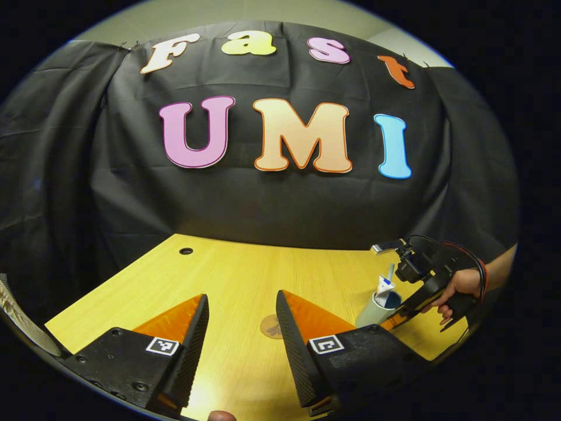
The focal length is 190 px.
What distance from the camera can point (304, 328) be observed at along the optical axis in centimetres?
9.0

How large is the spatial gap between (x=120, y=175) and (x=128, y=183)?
0.062m

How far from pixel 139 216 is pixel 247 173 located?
1.647ft

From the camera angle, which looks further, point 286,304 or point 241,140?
point 241,140

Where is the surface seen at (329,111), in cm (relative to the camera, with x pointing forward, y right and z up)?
(58.3, 20.0, 40.6)

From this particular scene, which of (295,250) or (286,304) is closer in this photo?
(286,304)

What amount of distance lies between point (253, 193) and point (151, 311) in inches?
20.99

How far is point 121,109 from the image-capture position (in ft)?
1.565

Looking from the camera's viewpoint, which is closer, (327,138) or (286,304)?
(286,304)

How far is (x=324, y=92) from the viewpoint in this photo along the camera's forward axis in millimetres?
562

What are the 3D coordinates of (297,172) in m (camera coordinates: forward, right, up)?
(0.647, 0.062, 0.152)

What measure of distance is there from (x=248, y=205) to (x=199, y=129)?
0.367m

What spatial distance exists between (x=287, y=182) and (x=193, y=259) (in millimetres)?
440

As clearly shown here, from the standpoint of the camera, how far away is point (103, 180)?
55.1cm

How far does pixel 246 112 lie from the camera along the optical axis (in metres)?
0.565

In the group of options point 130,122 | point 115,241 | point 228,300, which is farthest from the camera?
point 115,241

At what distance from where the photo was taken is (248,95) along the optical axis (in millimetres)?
545

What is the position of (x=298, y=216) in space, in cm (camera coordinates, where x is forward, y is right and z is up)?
(69.6, 6.7, -2.6)

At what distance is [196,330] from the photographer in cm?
8.2

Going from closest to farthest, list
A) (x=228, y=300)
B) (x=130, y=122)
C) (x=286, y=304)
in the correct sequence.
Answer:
1. (x=286, y=304)
2. (x=228, y=300)
3. (x=130, y=122)

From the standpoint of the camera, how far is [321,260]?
618 mm

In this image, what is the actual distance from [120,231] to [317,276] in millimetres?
865

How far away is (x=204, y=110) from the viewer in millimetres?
541
